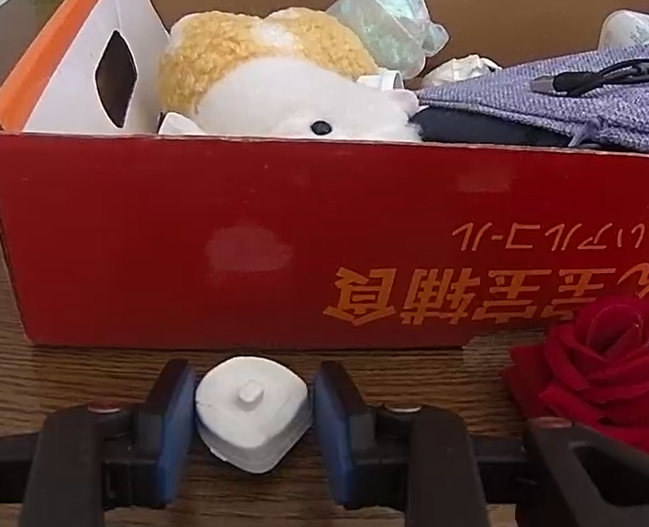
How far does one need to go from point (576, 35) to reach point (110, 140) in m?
0.325

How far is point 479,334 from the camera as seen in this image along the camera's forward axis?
0.201m

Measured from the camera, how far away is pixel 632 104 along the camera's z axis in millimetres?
209

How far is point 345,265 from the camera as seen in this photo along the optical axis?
0.177 metres

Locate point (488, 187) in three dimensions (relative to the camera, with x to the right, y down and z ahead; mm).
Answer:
(41, -18, 165)

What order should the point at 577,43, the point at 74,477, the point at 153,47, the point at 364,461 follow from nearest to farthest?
the point at 74,477
the point at 364,461
the point at 153,47
the point at 577,43

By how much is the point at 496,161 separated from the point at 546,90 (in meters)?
0.112

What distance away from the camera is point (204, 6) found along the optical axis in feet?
1.140

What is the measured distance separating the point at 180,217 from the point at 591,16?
0.317m

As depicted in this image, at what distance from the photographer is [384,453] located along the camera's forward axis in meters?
0.103

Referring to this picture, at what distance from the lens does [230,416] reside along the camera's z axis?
13.7 cm

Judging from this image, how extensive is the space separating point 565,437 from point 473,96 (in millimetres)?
195

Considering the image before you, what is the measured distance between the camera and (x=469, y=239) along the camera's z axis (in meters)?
0.175

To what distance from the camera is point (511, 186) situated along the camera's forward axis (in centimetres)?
16.6

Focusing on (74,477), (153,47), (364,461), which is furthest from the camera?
(153,47)

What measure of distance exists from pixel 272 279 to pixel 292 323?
0.017 metres

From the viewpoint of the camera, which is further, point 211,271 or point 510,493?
point 211,271

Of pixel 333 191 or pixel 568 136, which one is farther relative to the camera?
pixel 568 136

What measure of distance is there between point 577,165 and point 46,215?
133mm

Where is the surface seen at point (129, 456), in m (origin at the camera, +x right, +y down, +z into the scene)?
(-0.028, 0.029, 0.096)

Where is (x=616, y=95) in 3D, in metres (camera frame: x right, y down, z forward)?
(0.105, -0.057, 0.223)

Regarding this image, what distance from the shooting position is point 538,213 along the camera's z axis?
0.565ft
